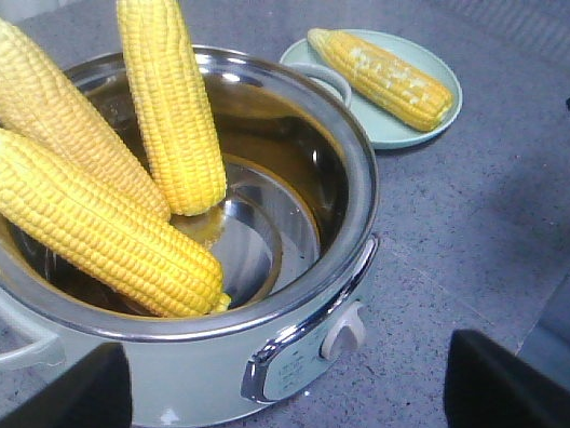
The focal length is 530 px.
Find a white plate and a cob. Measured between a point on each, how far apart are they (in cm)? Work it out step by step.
White plate: at (389, 134), depth ≈ 55.9 cm
Cob: at (383, 78), depth ≈ 55.6 cm
Offset across the image ≈ 5.8 cm
Depth offset = 55.9 − 55.6 = 0.3 cm
Total distance = √(offset across the image² + depth offset²) = √(5.8² + 0.3²) = 5.8 cm
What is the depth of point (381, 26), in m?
0.71
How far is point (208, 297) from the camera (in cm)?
32.8
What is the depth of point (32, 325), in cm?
26.1
